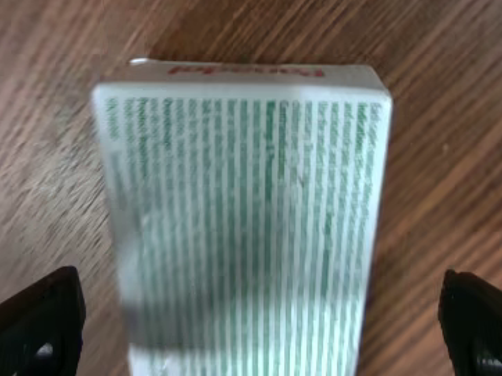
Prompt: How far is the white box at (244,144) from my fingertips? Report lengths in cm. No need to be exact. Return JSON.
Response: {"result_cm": 4}

